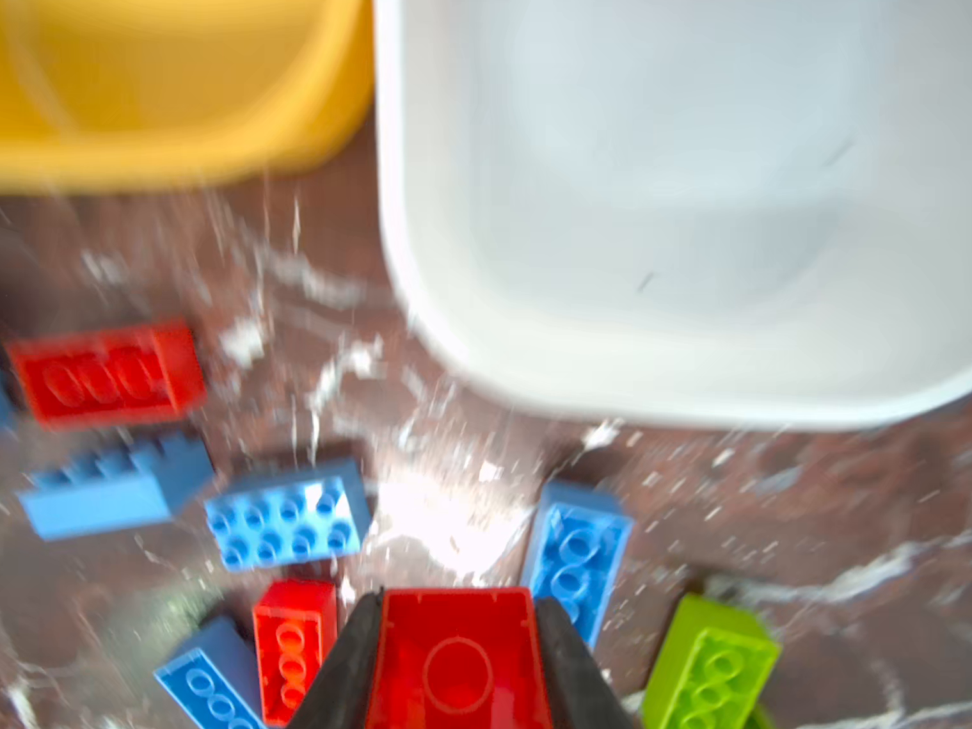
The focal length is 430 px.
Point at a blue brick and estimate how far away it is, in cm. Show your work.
Location: (300, 516)
Endpoints: (212, 531), (366, 503)
Size in the image = sqrt((366 - 212)^2 + (531 - 503)^2) = 157 px
Real size ≈ 6.6 cm
Depth = focal length * real size / size in the image = 430 * 6.6 / 157 = 18.1 cm
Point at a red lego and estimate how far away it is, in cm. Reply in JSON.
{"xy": [458, 689], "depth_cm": 8.0}
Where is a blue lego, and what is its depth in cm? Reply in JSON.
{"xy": [130, 486], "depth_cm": 17.6}
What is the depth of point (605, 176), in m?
0.157
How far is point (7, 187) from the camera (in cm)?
18.2
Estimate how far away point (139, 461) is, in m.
0.178
